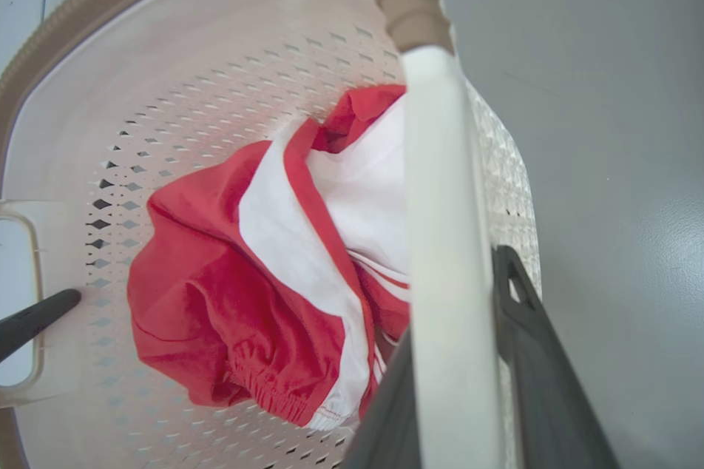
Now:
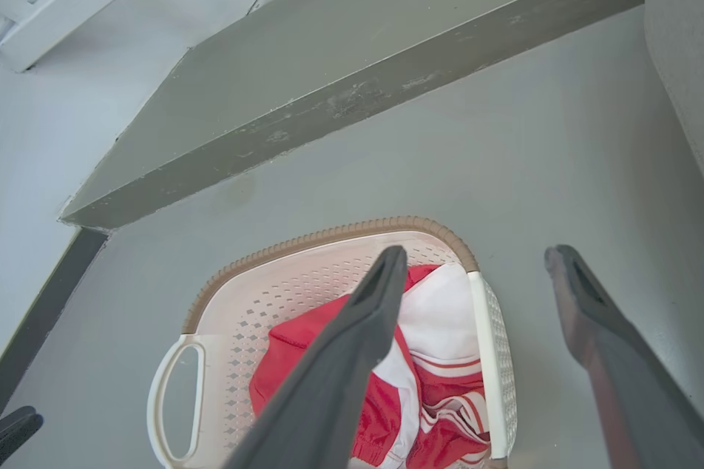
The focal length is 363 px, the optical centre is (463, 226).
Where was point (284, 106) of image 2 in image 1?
out of view
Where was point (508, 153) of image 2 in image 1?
out of view
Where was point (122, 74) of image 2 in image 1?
out of view
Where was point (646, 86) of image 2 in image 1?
out of view
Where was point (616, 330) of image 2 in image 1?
on the gripper
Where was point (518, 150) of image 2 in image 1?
out of view
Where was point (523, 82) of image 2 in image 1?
out of view
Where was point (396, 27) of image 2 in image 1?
out of view
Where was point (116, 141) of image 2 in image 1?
out of view
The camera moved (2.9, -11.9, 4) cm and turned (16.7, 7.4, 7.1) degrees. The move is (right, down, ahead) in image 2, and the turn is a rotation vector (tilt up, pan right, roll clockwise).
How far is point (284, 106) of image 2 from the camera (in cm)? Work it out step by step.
Same point in image 1: out of view, so can't triangulate
Depth by eye ≈ 49.8 cm
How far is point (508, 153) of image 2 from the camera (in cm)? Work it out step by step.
Same point in image 1: out of view, so can't triangulate
Depth by eye ≈ 44.2 cm
